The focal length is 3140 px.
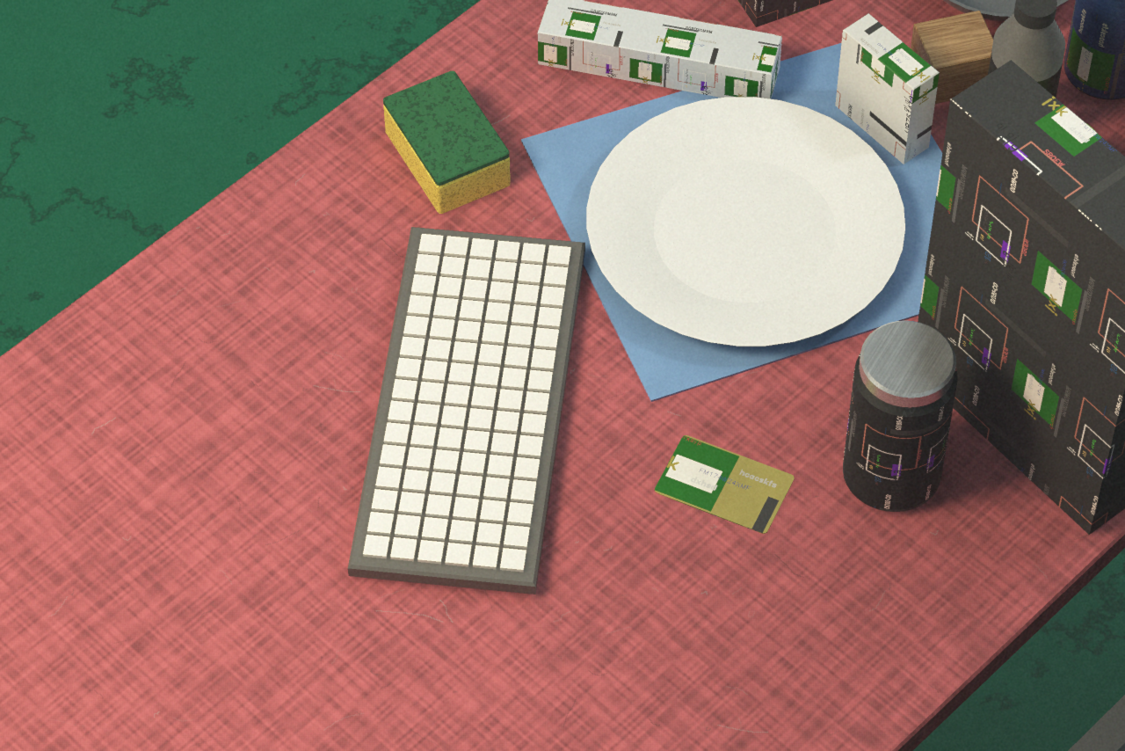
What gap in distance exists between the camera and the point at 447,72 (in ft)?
7.831

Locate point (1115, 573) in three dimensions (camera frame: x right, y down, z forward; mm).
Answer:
(576, 206, 3271)

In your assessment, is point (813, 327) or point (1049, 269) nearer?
point (1049, 269)

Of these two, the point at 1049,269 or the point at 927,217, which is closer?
the point at 1049,269

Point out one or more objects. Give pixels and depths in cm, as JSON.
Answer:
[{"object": "box", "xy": [658, 49], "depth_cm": 240.0}, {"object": "sponge", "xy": [446, 142], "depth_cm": 234.7}]

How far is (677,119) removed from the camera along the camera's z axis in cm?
238.6

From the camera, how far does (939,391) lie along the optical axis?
2.093 m

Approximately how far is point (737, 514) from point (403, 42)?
5.296 ft

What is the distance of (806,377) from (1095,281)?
1.038 feet

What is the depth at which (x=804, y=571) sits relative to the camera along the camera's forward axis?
217.2cm

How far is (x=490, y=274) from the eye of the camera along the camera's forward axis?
2304 millimetres

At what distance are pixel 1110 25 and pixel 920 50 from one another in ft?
0.485

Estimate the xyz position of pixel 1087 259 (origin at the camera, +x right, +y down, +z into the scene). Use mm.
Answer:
(334, -73, 1999)

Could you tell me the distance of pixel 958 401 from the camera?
223.9cm

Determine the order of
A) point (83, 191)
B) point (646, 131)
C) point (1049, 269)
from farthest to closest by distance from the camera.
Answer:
point (83, 191) → point (646, 131) → point (1049, 269)

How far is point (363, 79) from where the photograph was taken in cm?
367.2

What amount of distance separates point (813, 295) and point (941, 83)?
8.66 inches

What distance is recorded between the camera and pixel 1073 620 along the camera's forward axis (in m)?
3.238
